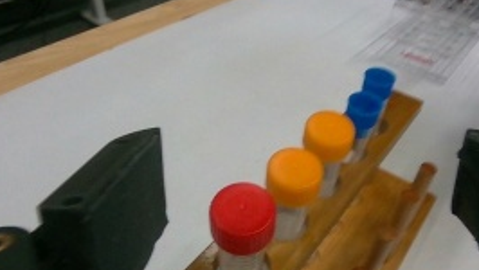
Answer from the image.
check: width of the red cap at (244, 206) < 4 cm?

Yes.

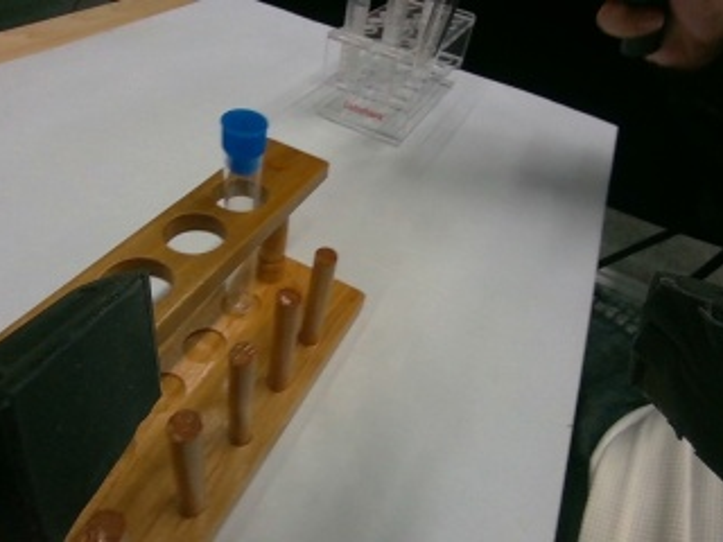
check: width of the blue cap at (242, 120) < 2.9 cm?

Yes.

